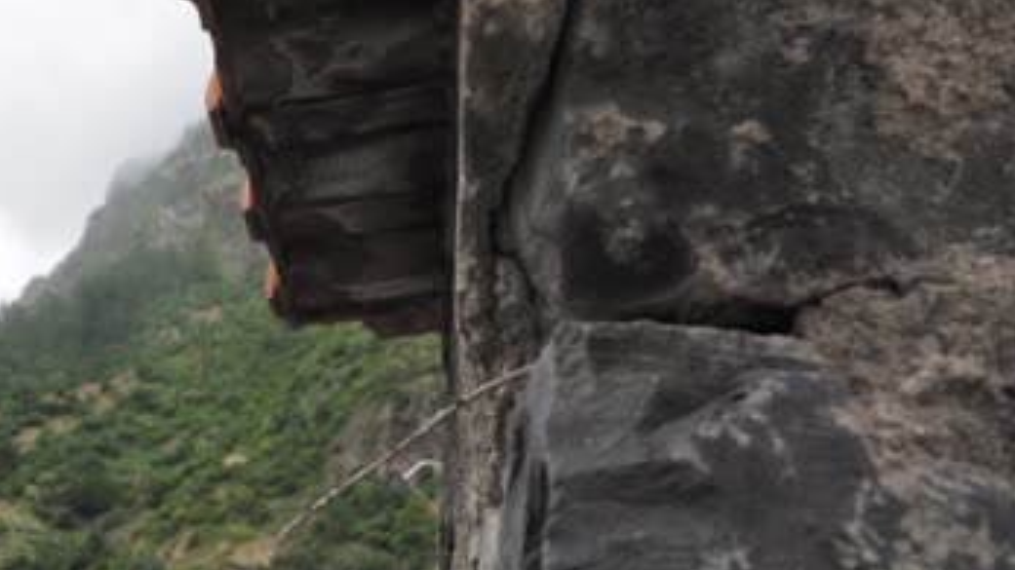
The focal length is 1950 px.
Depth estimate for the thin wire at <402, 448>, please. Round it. 61in
